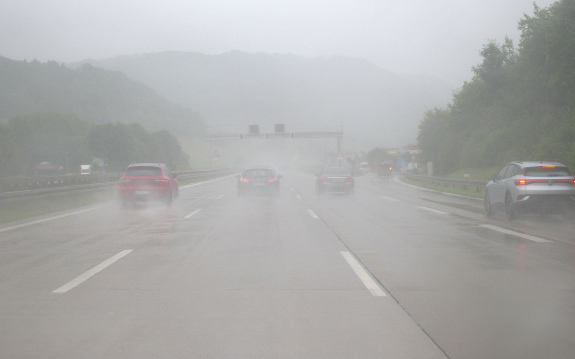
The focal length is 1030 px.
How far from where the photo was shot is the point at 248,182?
41.5m

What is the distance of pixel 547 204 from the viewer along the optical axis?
25.9 meters

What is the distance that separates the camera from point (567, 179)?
25.8 m

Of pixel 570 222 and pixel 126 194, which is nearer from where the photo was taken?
pixel 570 222

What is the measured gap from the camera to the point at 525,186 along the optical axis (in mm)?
26332

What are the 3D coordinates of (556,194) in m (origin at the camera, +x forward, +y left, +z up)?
(25.70, -6.79, -0.46)

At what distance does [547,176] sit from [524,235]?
13.6 ft

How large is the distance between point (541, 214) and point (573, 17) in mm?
40884

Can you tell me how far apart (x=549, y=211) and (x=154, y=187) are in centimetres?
1456

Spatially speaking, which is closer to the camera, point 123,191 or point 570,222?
point 570,222

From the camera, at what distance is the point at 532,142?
6226cm

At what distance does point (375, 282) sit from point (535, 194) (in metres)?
13.6

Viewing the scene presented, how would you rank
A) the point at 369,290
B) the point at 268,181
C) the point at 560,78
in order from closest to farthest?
the point at 369,290, the point at 268,181, the point at 560,78

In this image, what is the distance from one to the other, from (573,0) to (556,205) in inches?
1596

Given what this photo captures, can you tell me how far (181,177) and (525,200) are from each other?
15.5m

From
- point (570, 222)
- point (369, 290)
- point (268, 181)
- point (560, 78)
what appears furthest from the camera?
point (560, 78)

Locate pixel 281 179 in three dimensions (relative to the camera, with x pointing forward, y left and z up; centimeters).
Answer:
(4141, 16, -13)

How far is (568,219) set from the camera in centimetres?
2588

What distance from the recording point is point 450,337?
932 centimetres

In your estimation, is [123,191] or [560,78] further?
[560,78]

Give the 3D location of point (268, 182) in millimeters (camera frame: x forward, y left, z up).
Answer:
(41398, 680, -259)

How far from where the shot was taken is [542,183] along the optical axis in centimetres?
2589

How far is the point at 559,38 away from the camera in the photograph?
6369 cm
